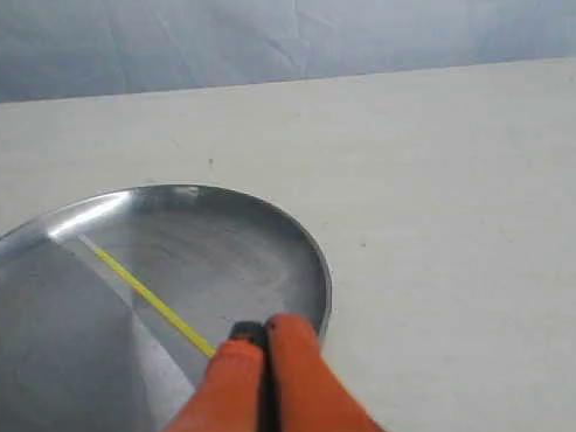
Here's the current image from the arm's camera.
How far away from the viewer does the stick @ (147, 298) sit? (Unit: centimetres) Approximately 37.9 centimetres.
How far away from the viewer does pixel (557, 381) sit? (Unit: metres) It's 0.312 metres away.
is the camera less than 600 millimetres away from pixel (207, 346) Yes
